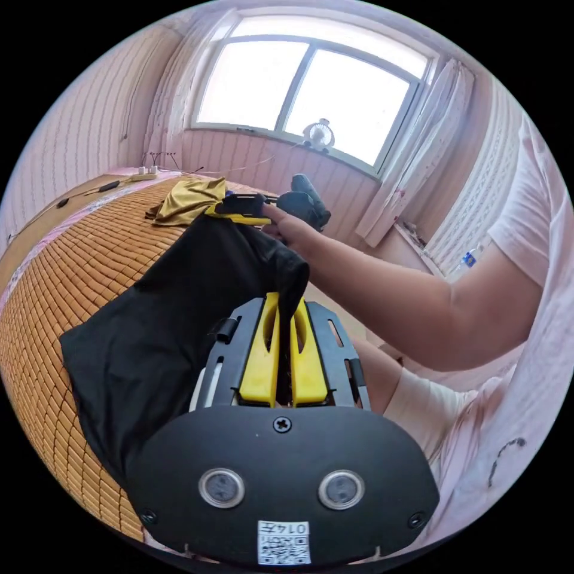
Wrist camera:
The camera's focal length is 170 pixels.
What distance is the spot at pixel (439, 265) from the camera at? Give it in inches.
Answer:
28.3 inches or so.
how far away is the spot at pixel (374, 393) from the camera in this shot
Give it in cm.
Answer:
16.6 centimetres from the camera.
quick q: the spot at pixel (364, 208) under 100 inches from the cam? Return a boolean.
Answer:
True
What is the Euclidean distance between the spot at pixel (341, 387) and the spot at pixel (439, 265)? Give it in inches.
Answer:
About 42.4 inches.
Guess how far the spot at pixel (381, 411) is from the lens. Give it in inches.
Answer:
About 5.8 inches from the camera.
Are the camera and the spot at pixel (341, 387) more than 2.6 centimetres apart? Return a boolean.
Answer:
True
